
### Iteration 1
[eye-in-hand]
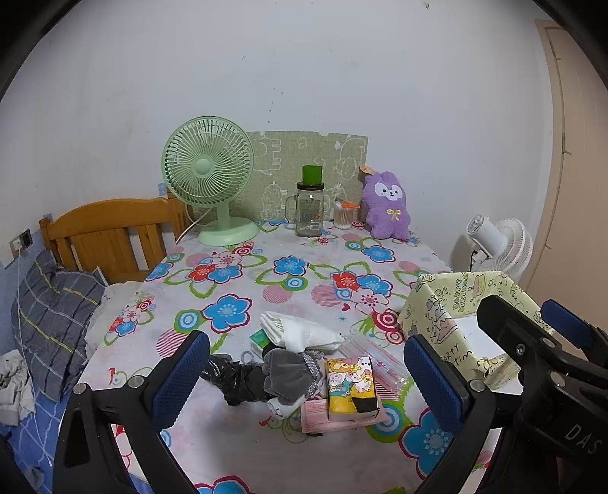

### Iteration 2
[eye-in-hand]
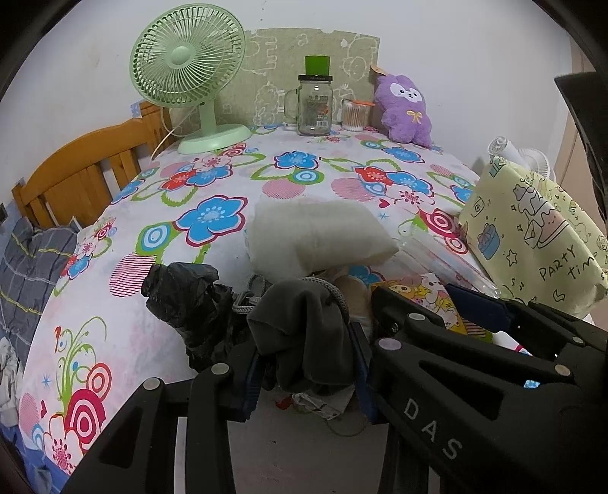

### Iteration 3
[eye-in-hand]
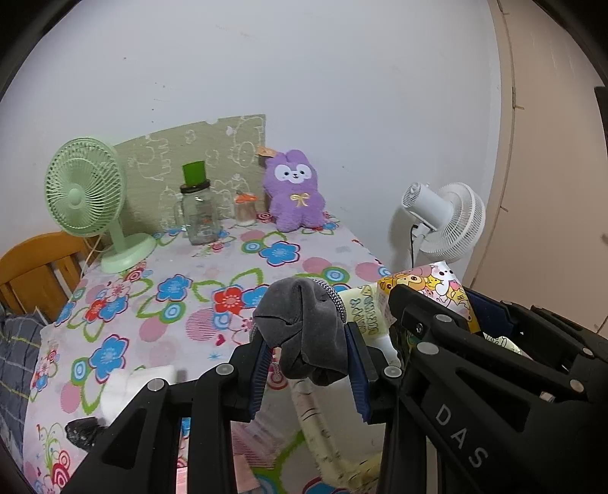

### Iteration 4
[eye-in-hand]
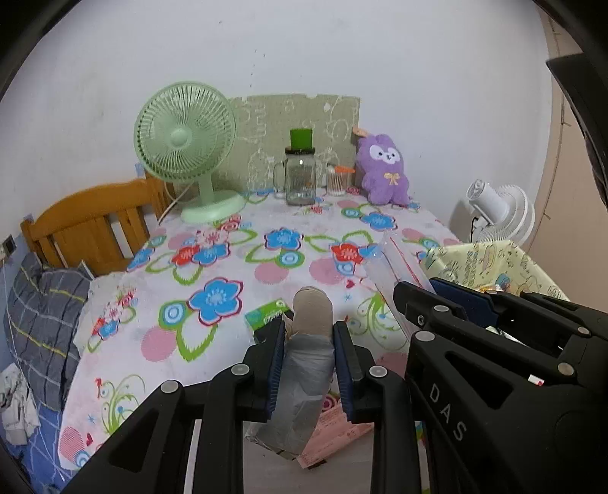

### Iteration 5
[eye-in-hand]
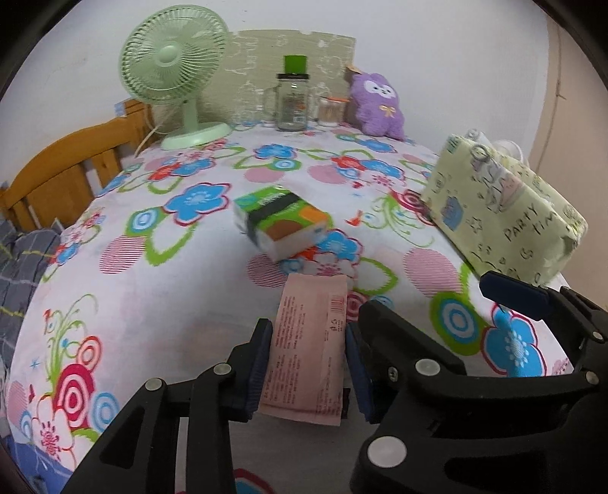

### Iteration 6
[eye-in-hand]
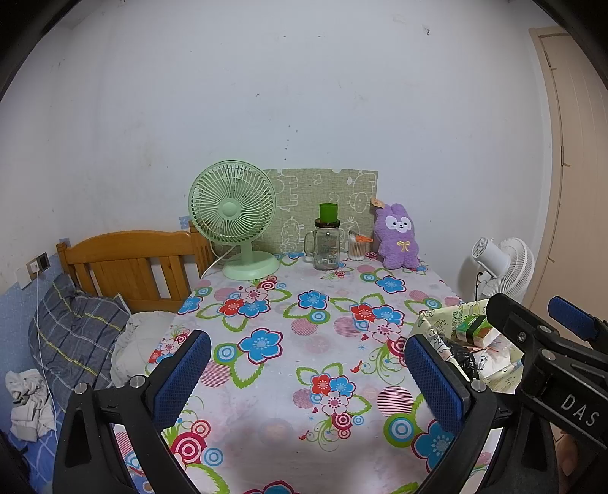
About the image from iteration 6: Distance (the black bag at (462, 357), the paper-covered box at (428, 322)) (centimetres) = 8
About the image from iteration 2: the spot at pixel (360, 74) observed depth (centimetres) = 45
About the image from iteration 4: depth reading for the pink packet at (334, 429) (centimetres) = 17
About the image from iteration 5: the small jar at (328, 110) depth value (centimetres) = 49
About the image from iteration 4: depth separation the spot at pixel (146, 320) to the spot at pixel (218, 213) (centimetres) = 24
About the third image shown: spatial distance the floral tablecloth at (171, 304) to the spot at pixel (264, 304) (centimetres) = 32
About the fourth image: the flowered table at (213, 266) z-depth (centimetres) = 37
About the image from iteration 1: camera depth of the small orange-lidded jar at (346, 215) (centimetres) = 66
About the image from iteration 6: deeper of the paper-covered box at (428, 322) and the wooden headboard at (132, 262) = wooden headboard
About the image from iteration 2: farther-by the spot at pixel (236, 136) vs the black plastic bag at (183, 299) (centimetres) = 32
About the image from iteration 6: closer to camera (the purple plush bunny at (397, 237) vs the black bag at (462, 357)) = black bag
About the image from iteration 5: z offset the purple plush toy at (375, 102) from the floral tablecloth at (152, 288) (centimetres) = 30
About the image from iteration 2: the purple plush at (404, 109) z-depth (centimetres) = 42
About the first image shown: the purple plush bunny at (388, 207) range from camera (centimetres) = 61
